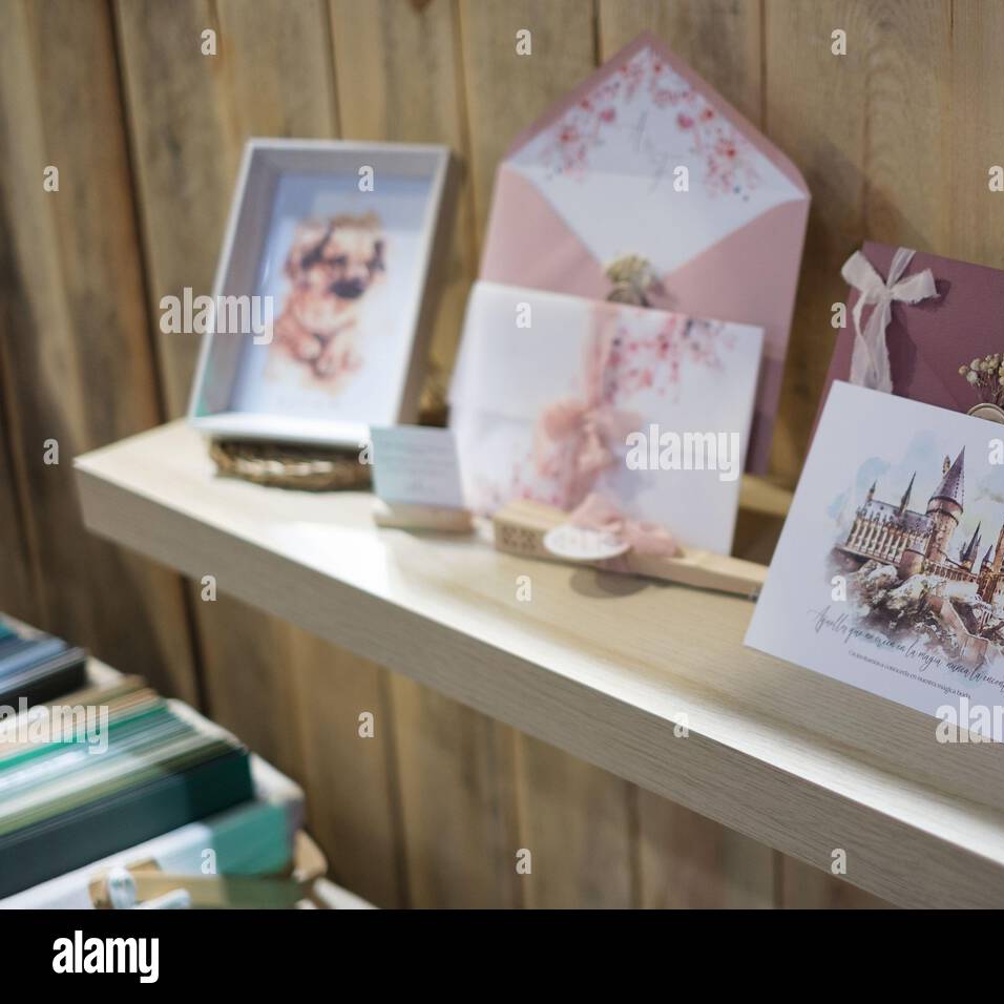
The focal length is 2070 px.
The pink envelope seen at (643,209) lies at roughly 109.1 cm from the camera.
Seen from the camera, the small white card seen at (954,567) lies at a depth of 94.2 cm.
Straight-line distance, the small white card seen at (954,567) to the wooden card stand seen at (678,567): 16.5 cm.
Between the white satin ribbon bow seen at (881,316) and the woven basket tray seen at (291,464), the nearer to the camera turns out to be the white satin ribbon bow.
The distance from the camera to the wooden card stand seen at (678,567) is 105.0 cm.
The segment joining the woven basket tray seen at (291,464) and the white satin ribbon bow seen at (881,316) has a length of 39.0 cm.
